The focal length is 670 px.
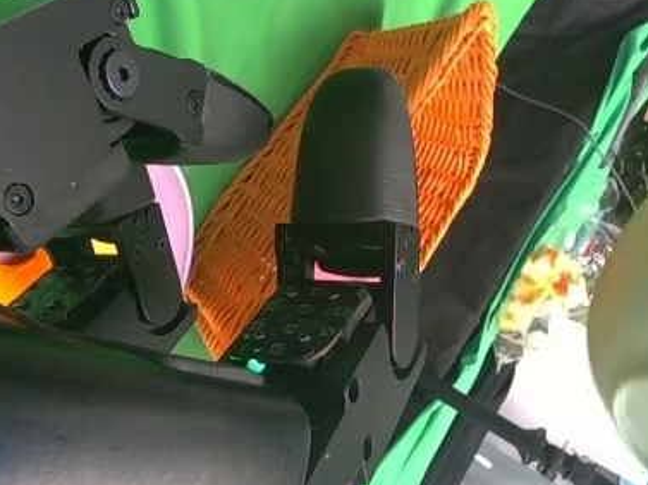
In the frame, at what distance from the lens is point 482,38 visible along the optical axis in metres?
0.42

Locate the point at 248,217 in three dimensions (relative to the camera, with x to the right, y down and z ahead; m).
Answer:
(-0.043, -0.014, 0.380)

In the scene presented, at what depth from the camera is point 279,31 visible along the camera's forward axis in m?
0.37

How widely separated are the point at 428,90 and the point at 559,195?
26.89 inches

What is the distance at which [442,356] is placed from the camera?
2.892 ft

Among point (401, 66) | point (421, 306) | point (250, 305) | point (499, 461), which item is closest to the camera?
point (250, 305)

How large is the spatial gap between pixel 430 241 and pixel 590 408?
1353 millimetres

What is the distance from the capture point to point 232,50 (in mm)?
343

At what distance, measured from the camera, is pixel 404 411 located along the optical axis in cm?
84.8

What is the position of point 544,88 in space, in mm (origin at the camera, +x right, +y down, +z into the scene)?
(330, -231, 1003)

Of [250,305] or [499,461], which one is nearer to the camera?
[250,305]

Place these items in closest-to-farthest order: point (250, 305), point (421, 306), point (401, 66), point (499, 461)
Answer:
1. point (250, 305)
2. point (401, 66)
3. point (421, 306)
4. point (499, 461)

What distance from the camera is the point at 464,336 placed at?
89.2 cm

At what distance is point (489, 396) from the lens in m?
1.16

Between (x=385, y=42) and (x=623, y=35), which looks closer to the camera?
(x=385, y=42)

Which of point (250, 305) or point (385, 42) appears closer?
point (250, 305)

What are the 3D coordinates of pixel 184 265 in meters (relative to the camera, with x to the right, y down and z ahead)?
(-0.074, 0.013, 0.357)

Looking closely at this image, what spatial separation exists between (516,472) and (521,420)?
0.27m

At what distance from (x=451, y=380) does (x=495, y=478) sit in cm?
68.9

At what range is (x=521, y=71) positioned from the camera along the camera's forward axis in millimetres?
1021

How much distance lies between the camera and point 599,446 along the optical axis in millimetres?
1624

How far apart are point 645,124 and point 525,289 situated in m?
2.74

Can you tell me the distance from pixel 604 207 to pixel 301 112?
79.0 cm
